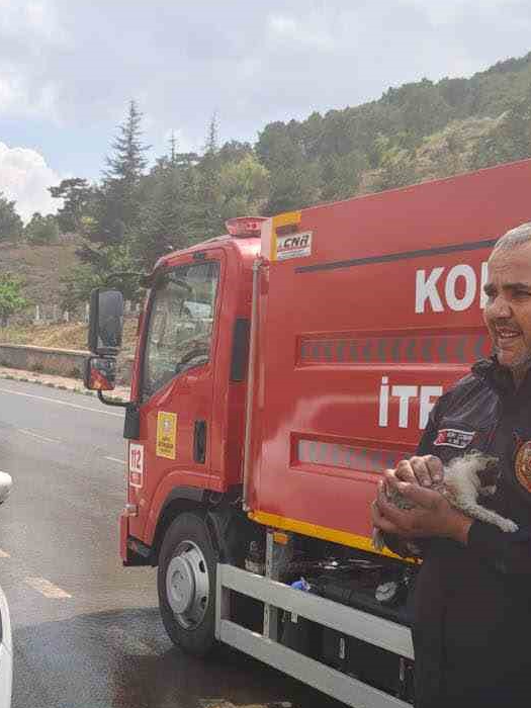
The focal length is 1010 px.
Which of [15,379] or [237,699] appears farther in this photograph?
[15,379]

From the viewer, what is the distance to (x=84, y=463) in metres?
14.6

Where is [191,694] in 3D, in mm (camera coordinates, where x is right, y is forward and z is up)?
(-378, 5047, -1746)

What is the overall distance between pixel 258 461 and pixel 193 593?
0.99 m

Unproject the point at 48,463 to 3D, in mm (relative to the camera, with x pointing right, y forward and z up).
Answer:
(-3173, 14422, -1604)

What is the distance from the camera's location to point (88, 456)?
15417 mm

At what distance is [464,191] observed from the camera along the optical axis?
12.5 feet

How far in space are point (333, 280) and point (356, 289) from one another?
0.19 m

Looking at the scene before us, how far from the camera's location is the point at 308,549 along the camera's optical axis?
4962 millimetres

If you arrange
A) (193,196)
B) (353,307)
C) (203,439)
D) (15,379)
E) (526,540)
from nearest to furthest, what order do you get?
1. (526,540)
2. (353,307)
3. (203,439)
4. (15,379)
5. (193,196)

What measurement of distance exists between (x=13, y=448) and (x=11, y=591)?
30.6ft

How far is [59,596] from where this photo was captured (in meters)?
6.99

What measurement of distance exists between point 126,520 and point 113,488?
620 cm

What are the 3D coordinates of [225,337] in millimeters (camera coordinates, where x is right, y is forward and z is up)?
(-221, 5397, 83)

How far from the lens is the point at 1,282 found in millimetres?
77400

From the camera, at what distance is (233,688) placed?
5.19 m

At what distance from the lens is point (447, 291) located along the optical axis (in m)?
3.87

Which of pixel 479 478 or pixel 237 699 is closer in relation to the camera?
pixel 479 478

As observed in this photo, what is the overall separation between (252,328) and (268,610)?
4.72 ft

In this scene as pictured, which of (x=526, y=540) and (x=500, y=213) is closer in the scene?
(x=526, y=540)

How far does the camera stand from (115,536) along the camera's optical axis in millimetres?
9366

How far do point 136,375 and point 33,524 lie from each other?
13.5ft

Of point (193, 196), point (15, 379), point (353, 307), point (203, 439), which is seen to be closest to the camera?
point (353, 307)
